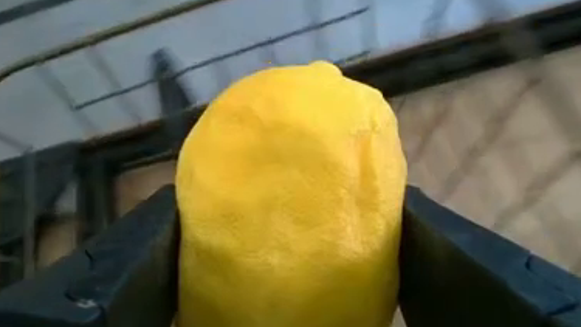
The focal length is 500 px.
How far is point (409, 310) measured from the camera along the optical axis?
0.293ft

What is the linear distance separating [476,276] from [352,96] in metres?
0.039

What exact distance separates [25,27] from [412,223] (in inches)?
66.04

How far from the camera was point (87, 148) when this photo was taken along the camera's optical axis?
30.9cm

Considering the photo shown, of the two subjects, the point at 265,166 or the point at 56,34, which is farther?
the point at 56,34

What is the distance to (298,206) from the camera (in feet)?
0.287

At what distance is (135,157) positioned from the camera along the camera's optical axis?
0.314 metres

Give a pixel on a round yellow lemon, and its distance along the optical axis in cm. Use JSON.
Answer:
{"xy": [290, 247], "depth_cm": 8.6}

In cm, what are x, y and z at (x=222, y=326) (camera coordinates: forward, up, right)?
(8.9, -2.8, -1.2)

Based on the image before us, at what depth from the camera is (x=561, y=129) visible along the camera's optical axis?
29.8 cm

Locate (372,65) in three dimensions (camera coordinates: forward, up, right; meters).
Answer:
(0.317, 0.061, 0.050)

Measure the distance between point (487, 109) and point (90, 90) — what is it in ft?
2.763

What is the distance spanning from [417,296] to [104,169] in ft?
0.849

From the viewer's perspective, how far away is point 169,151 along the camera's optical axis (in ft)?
1.021

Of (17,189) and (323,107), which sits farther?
(17,189)

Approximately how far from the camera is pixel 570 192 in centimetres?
28.3

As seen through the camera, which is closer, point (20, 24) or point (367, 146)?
point (367, 146)

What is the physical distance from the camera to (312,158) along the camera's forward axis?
8.9cm
